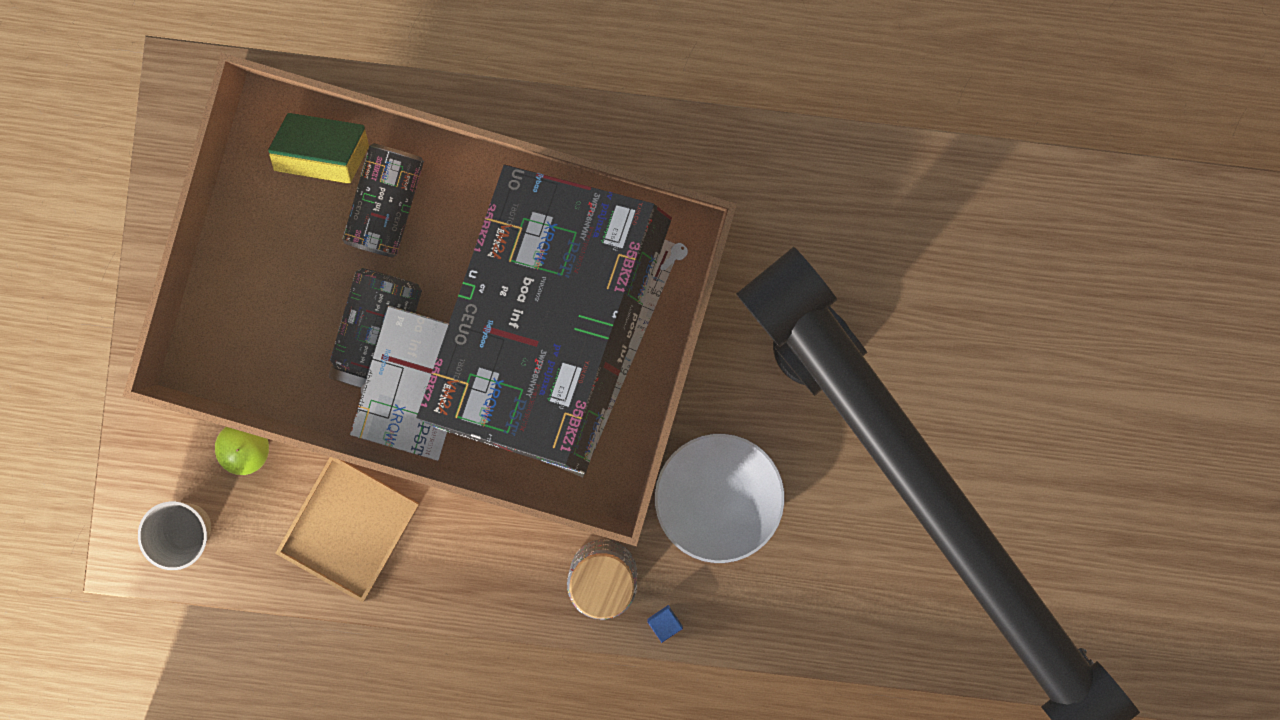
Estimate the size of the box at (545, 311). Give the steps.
Real span ≈ 30.3 cm
Edges: (500, 447), (588, 186)
Span in pixels = √((588 − 500)² + (447 − 186)²) = 275 px
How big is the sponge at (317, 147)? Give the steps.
Real span ≈ 10.8 cm
Edges: (273, 140), (364, 155)
Span in pixels = √((364 − 273)² + (155 − 140)²) = 92 px
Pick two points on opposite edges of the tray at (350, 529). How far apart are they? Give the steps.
Real span ≈ 11.7 cm
Edges: (304, 504), (390, 552)
Span in pixels = √((390 − 304)² + (552 − 504)²) = 98 px
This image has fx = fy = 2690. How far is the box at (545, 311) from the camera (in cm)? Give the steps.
Distance from the camera = focal length × real span / span in pixels = 2690 × 30.3 / 275 = 296.4 cm
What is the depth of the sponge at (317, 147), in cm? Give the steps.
Distance from the camera = focal length × real span / span in pixels = 2690 × 10.8 / 92 = 315.8 cm
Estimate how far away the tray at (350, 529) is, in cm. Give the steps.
Distance from the camera = focal length × real span / span in pixels = 2690 × 11.7 / 98 = 321.2 cm
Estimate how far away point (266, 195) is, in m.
3.18
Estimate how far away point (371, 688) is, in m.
3.81
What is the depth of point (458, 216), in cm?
317.6
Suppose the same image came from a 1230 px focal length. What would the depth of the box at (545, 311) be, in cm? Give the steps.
Distance from the camera = focal length × real span / span in pixels = 1230 × 30.3 / 275 = 135.5 cm
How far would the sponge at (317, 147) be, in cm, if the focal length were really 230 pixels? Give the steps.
Distance from the camera = focal length × real span / span in pixels = 230 × 10.8 / 92 = 27.0 cm
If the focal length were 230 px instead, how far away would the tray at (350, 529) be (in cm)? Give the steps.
Distance from the camera = focal length × real span / span in pixels = 230 × 11.7 / 98 = 27.5 cm
